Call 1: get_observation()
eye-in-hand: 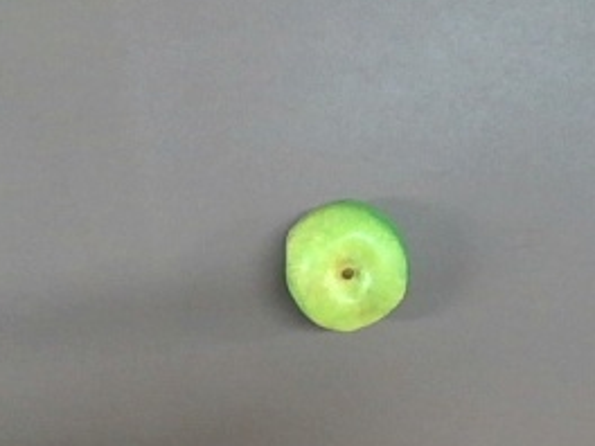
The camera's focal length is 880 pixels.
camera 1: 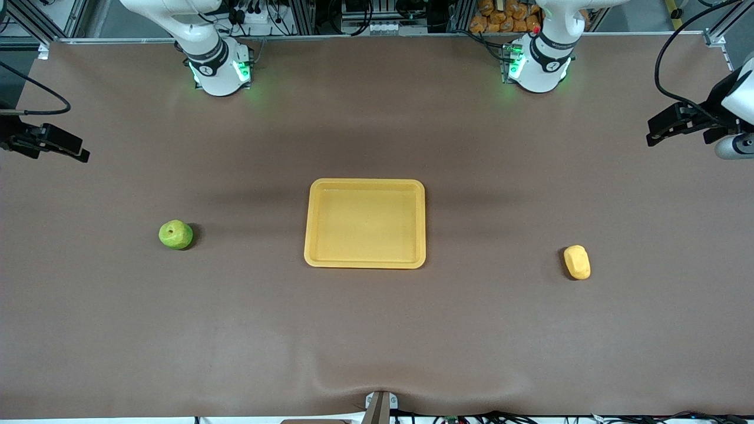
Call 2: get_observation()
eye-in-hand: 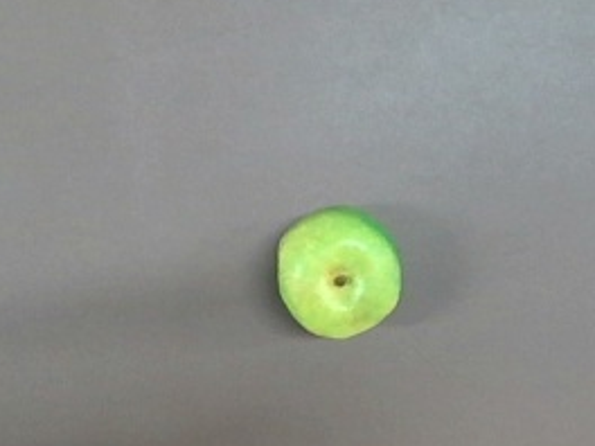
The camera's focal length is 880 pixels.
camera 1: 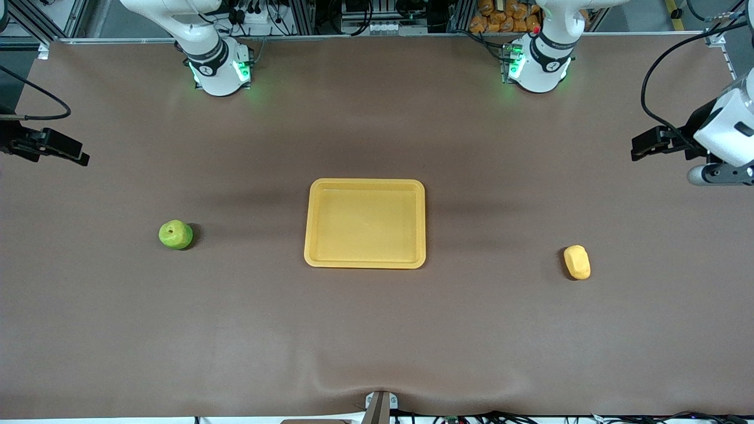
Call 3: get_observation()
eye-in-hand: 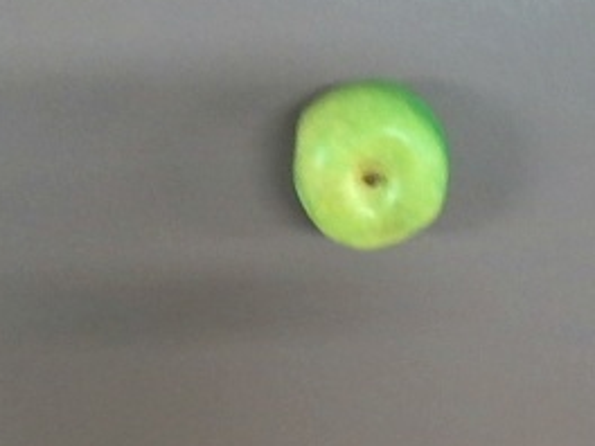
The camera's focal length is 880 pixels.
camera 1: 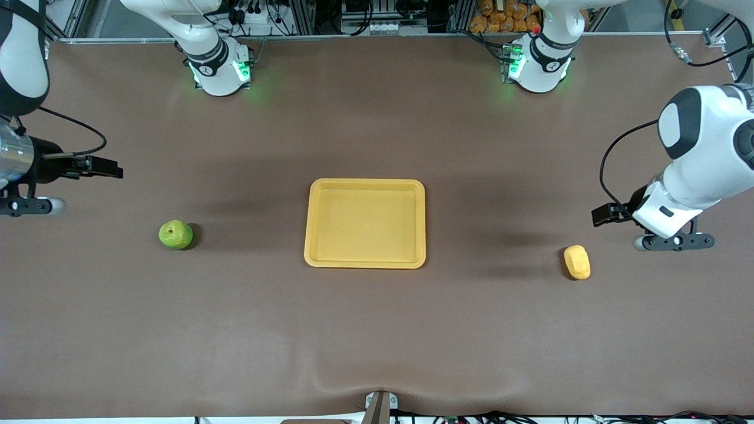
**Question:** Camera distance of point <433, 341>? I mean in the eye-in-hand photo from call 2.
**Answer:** Close to 57.7 centimetres.

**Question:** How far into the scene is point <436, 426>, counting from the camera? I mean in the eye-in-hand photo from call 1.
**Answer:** 58.6 centimetres from the camera.

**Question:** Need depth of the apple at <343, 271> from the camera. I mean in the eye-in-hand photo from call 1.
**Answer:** Roughly 51.6 centimetres.

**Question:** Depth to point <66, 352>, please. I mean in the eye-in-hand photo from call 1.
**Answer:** 59.7 centimetres, roughly.

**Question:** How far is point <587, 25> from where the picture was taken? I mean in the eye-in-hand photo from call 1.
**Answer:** About 56.1 centimetres from the camera.

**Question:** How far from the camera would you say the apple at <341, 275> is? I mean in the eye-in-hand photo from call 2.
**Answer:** 51.4 centimetres or so.

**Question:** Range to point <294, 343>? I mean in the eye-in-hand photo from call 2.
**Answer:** Approximately 58.3 centimetres.

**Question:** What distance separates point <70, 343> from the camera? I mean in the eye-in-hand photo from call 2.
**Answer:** Estimated at 59.2 centimetres.

